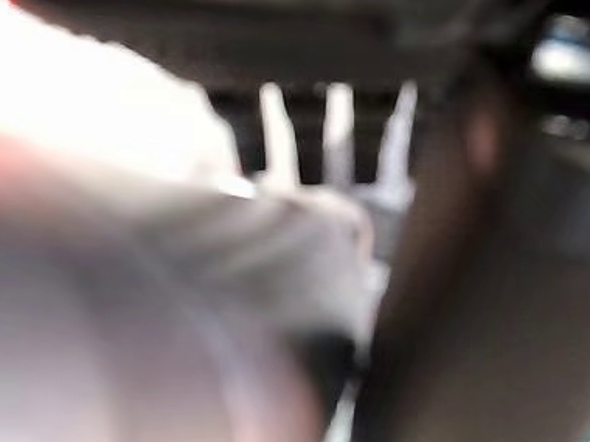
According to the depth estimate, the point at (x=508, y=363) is 5.8 centimeters from the camera.
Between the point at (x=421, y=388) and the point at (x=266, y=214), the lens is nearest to the point at (x=421, y=388).
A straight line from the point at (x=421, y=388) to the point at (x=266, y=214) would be 7.9 centimeters long.
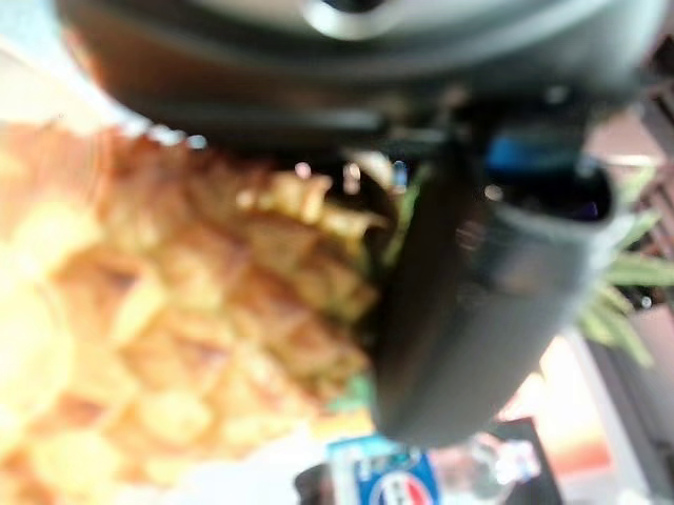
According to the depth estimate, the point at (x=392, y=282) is 6.9 centimeters from the camera.
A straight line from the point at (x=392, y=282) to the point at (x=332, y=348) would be 1.9 centimeters long.
